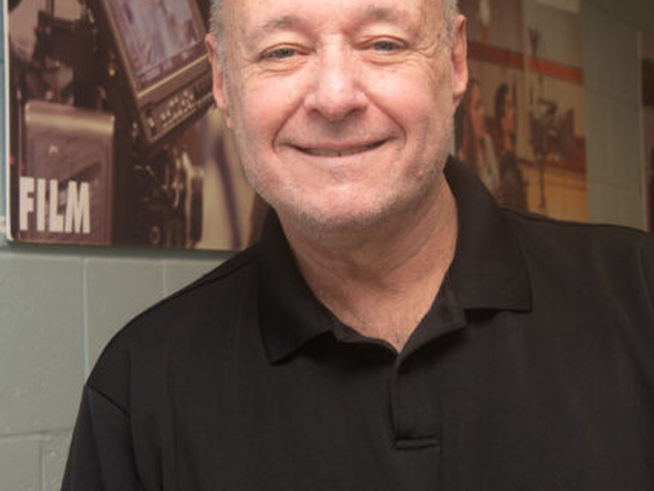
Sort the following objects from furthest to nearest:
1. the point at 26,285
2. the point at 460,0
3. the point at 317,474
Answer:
the point at 460,0, the point at 26,285, the point at 317,474

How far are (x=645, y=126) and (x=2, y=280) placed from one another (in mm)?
3151

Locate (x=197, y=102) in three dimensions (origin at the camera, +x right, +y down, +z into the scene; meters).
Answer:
(-0.22, -0.24, 2.39)

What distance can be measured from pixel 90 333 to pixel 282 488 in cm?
99

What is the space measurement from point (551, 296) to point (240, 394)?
29 centimetres

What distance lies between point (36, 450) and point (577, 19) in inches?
103

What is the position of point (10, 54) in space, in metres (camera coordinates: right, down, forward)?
(-0.44, -0.27, 1.97)

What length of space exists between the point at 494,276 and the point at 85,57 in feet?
3.38

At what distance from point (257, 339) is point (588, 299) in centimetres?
30

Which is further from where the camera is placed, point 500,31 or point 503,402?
point 500,31

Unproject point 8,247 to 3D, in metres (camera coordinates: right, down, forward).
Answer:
(-0.45, 0.00, 1.99)

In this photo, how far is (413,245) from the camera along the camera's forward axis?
131 centimetres

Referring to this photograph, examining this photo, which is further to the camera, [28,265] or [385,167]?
[28,265]

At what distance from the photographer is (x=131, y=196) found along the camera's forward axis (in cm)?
221

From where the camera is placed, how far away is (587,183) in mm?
4192

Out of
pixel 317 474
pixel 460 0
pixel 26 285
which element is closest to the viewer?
pixel 317 474

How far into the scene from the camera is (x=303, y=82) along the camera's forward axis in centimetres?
123

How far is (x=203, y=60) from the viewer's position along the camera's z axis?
241 centimetres

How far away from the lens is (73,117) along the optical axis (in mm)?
2091

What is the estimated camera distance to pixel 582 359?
1.24 metres

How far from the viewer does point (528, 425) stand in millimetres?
1215

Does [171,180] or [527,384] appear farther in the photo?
[171,180]

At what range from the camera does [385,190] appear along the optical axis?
4.03 feet
